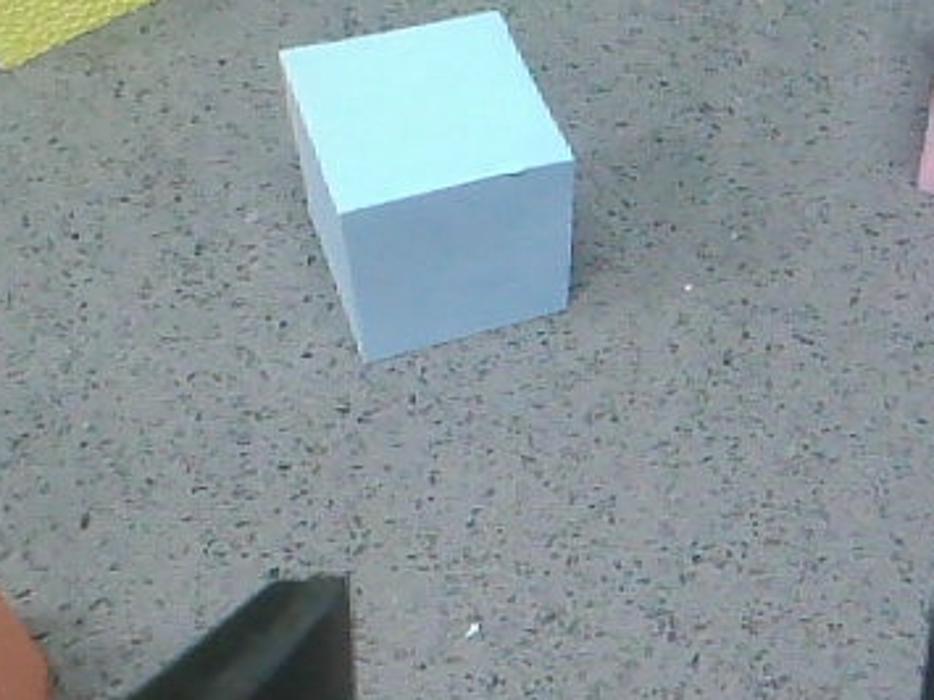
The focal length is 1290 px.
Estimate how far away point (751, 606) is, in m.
0.317
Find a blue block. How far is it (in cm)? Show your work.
Position in the image: (435, 151)
Opposite edges: (412, 31), (469, 334)
Span in the image = sqrt((469 - 412)^2 + (334 - 31)^2) = 308 px
Physical span ≈ 8.2 cm
Depth = focal length * physical span / span in the image = 1290 * 8.2 / 308 = 34.3 cm
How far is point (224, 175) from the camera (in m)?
0.388
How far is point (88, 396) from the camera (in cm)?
33.8
